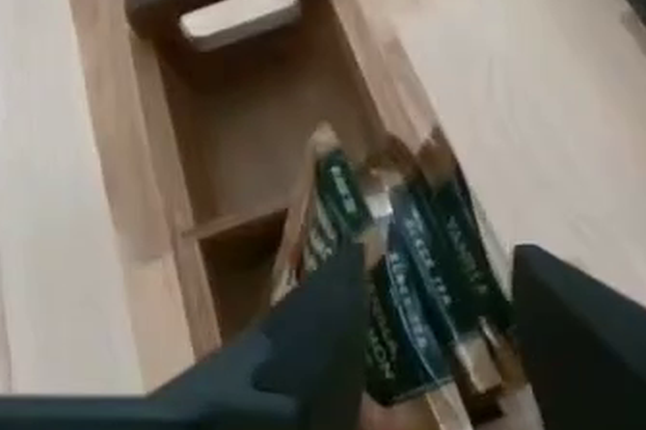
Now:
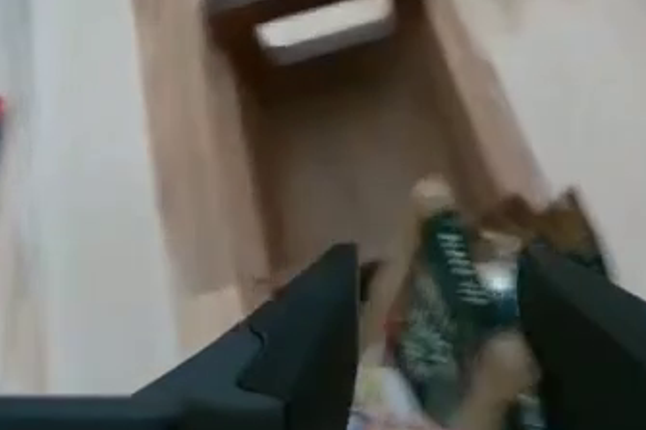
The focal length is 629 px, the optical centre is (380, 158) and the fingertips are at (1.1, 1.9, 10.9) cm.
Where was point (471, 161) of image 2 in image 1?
[375, 124]
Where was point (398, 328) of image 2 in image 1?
[301, 253]
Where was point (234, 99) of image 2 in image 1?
[160, 83]
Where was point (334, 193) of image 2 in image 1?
[257, 163]
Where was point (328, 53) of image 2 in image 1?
[245, 38]
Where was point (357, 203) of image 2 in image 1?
[278, 169]
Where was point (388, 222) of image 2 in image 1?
[296, 174]
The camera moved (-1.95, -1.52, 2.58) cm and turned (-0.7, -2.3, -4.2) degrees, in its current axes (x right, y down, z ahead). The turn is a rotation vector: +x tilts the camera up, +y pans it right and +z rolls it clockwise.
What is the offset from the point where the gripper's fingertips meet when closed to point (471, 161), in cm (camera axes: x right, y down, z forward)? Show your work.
In image 1: (375, 124)
Lens distortion: small
Without the rotation = (375, 124) rotated by (0.7, 2.3, 4.2) degrees = (403, 117)
Parallax in x = 403 - 471 = -68 px
Pixels from centre = 403 - 380 = 23 px
Depth = (focal length * move right - pixels from centre * move ahead) / parallax = (629 * (-1.95) - 23 * 2.58) / (-68) = (-1226.55 - 59.34) / (-68) = -1285.89 / (-68) = 18.9 cm
Right of the camera = (x - centre x) * depth / focal length = (471 - 380) * 18.9 / 629 = 2.7 cm
Down from the camera = (y - centre y) * depth / focal length = (161 - 158) * 18.9 / 629 = 0.1 cm
Offset = (right, down, depth) - fingertips = (2.7, 0.1, 18.9) - (1.1, 1.9, 10.9) = (1.6, -1.8, 8.0) cm
Between the fingers? no
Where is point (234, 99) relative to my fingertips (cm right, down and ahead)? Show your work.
In image 1: (160, 83)
Lens distortion: small
Without the rotation = (160, 83) rotated by (0.7, 2.3, 4.2) degrees = (194, 61)
Parallax in x = 194 - 234 = -40 px
Pixels from centre = 194 - 380 = -186 px
Depth = (focal length * move right - pixels from centre * move ahead) / parallax = (629 * (-1.95) - (-186) * 2.58) / (-40) = (-1226.55 - (-479.88)) / (-40) = -746.67 / (-40) = 18.7 cm
Right of the camera = (x - centre x) * depth / focal length = (234 - 380) * 18.7 / 629 = -4.3 cm
Down from the camera = (y - centre y) * depth / focal length = (99 - 158) * 18.7 / 629 = -1.8 cm
Offset = (right, down, depth) - fingertips = (-4.3, -1.8, 18.7) - (1.1, 1.9, 10.9) = (-5.4, -3.7, 7.8) cm
Between the fingers? no
